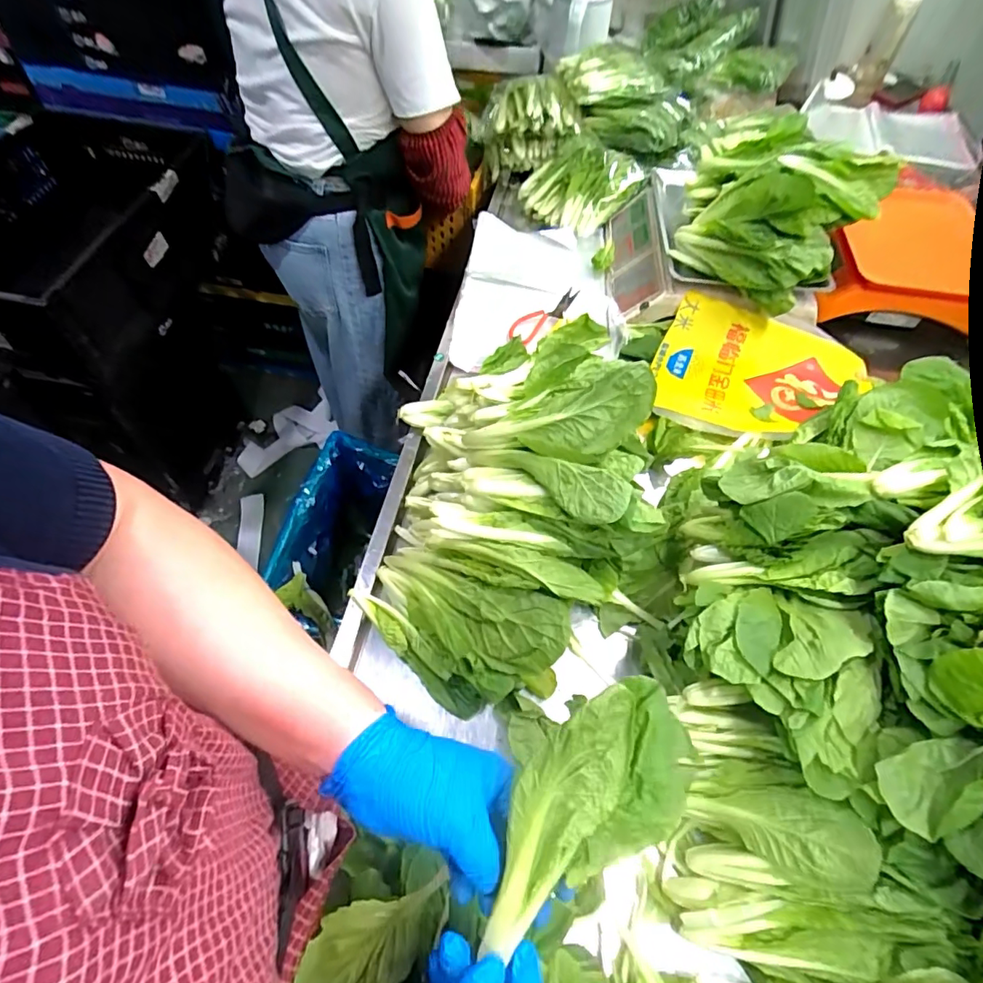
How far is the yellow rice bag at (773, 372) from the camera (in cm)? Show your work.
Endpoints: (677, 311), (869, 381)
Physical size ≈ 29.3 cm
Size in the image = √((869 − 677)² + (381 − 311)²) = 204 px
Focal length ≈ 530 px
Depth = focal length × physical size / size in the image = 530 × 29.3 / 204 = 76.1 cm
